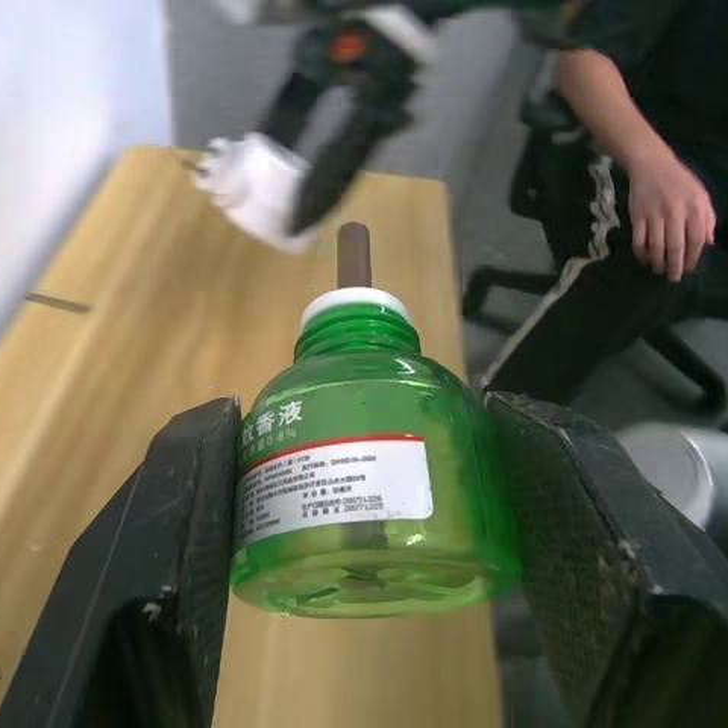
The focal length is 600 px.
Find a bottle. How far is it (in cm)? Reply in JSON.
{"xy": [372, 514], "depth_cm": 7.2}
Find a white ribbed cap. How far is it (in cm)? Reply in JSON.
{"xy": [342, 296], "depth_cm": 10.3}
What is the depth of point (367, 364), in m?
0.087
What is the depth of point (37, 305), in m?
0.393
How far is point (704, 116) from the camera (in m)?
0.875
